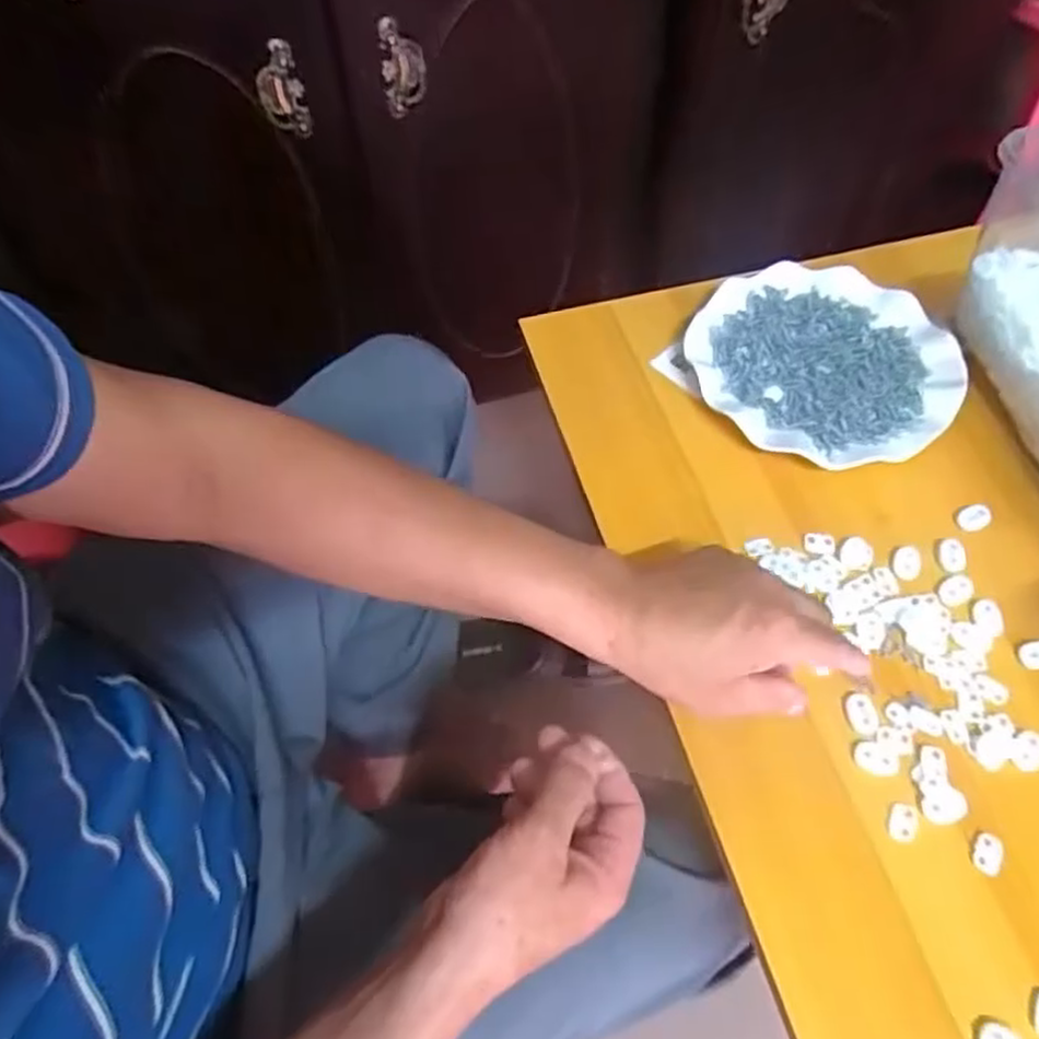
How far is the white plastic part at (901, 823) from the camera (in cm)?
41.8
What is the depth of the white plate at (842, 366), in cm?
56.7
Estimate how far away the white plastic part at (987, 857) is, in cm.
40.9
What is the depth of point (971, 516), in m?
0.51
